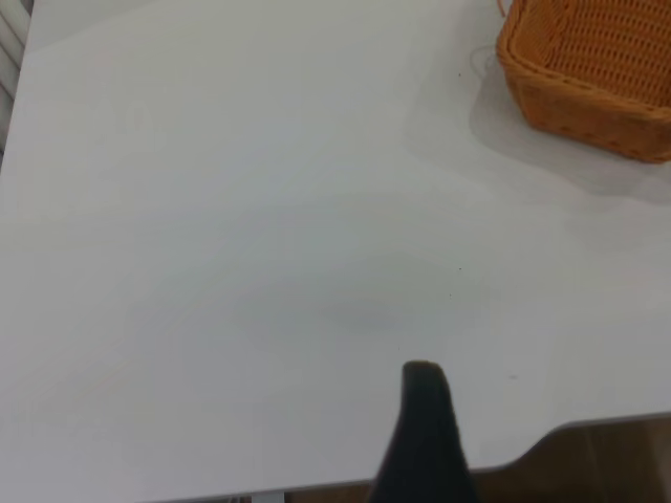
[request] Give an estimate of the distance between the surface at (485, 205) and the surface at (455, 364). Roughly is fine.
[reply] 0.14 m
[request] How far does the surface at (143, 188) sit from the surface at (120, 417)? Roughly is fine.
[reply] 0.20 m
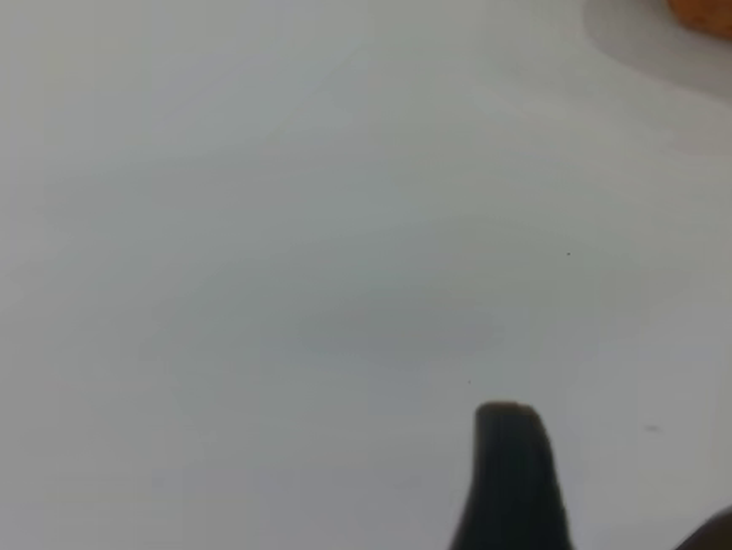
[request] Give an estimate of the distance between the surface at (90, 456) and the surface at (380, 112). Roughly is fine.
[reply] 0.23 m
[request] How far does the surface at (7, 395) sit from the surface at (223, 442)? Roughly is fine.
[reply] 0.11 m
